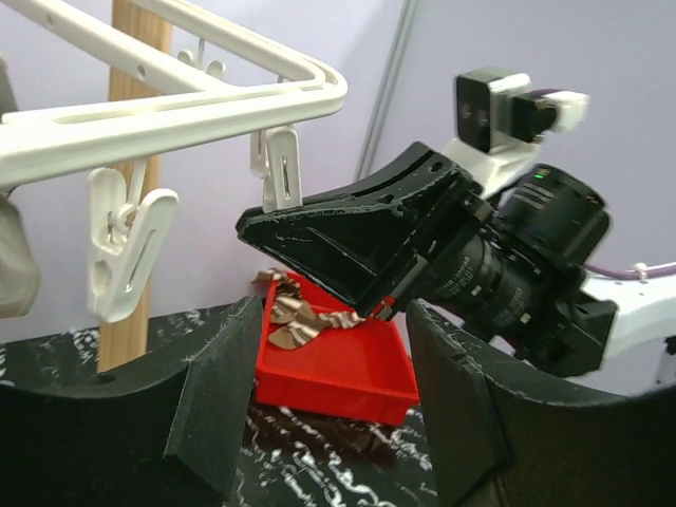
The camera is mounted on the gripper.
Not the pixel distance, the real one: how far is the spot at [418, 428] from the spot at [59, 135]?
Answer: 75.2 centimeters
The spot at [418, 428] closer than 47 centimeters to the lens? (Y/N)
Answer: N
Is the camera closer to the spot at [202, 396] than to the spot at [211, 118]? (Y/N)
Answer: Y
What's the range from the camera to the spot at [59, 135]?
Answer: 11.0 centimeters
what is distance of the spot at [427, 292] to the camera
Answer: 24.2 centimeters
Can you estimate how far the spot at [211, 118] is from the spot at [514, 19]?
Answer: 92.4 centimeters
